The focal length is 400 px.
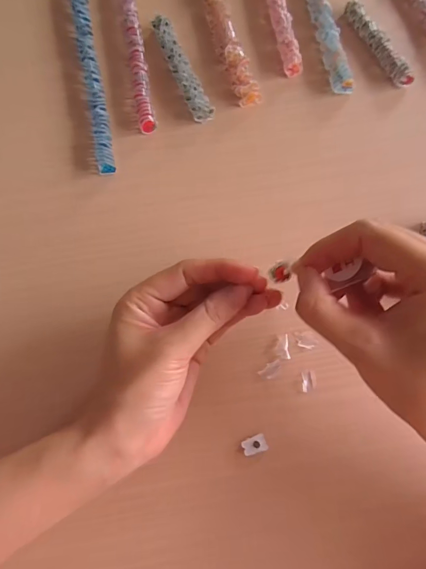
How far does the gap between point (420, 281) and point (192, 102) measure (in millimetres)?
232

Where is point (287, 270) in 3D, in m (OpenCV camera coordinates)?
(0.042, -0.008, 0.224)

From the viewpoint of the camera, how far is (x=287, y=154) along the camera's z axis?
34.0 cm

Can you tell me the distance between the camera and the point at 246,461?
0.848ft

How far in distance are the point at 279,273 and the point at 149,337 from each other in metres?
0.08

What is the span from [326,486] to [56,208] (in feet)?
0.91

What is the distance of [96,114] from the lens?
0.32 metres

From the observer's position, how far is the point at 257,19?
1.189 feet

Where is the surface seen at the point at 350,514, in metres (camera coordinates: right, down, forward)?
(0.085, 0.141, 0.244)

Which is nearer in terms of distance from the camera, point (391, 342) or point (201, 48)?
point (391, 342)

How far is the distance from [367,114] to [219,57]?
0.449 feet

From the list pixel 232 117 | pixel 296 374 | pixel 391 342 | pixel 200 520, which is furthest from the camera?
pixel 232 117

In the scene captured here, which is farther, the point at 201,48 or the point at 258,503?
the point at 201,48

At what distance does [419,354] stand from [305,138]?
0.729 feet

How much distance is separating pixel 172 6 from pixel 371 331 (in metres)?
0.35

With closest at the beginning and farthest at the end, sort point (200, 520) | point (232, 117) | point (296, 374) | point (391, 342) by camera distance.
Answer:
point (391, 342) < point (200, 520) < point (296, 374) < point (232, 117)

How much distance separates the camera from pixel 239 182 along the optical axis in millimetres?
338

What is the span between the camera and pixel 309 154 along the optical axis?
1.116ft

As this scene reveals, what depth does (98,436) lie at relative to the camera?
205 millimetres

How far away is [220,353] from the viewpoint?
0.28m

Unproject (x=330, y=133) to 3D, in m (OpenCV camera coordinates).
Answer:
(0.101, -0.129, 0.340)

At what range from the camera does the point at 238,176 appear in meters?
0.34
